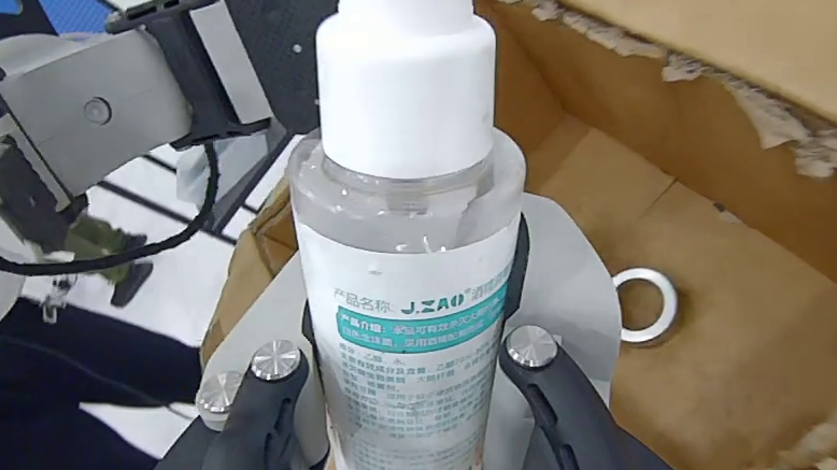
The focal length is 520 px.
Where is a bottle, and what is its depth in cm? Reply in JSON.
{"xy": [405, 184], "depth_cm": 7.4}
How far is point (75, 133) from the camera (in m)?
0.158
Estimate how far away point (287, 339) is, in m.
0.094
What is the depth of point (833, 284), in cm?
27.9
